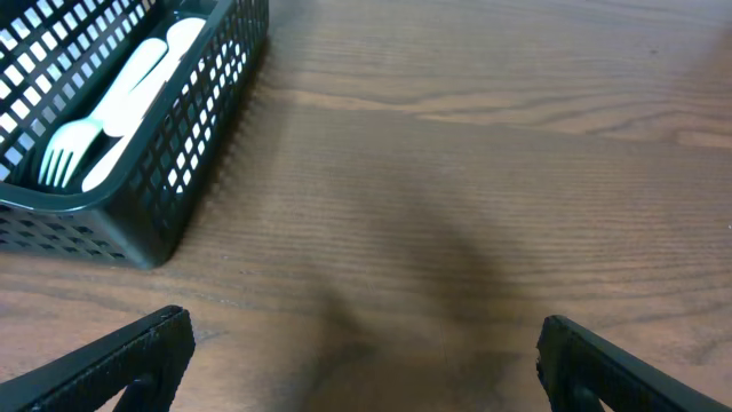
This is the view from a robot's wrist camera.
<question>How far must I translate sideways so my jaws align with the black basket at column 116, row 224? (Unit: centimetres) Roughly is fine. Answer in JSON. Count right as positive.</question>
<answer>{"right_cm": -11}</answer>
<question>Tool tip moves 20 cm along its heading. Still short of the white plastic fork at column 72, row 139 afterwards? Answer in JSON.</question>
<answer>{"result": false}</answer>
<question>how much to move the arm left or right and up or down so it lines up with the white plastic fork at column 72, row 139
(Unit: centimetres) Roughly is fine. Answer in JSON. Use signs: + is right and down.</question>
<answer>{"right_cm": -19, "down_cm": -1}</answer>
